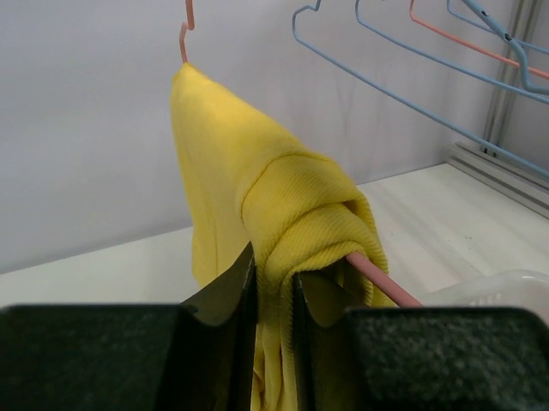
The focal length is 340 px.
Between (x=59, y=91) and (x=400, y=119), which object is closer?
(x=59, y=91)

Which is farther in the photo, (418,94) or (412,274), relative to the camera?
(418,94)

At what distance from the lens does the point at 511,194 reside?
621mm

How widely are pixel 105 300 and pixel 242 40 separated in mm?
473

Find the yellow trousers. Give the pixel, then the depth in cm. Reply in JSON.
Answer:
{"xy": [283, 232], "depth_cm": 10.8}

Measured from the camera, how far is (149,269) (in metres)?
0.579

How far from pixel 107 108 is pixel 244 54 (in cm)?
24.1

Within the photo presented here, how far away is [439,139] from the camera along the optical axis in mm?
749

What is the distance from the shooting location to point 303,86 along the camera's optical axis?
60.6 cm

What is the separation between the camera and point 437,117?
28.12 inches

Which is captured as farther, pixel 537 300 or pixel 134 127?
pixel 134 127

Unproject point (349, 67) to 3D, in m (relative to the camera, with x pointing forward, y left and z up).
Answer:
(0.611, -0.132, 0.259)

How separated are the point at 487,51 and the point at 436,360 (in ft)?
2.616

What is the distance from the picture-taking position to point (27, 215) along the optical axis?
0.595 metres

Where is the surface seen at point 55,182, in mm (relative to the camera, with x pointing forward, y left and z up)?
(578, 387, 44)

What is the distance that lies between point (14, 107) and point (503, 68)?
90.3 cm

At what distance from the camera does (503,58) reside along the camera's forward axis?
0.624 metres

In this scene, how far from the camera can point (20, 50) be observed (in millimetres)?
472
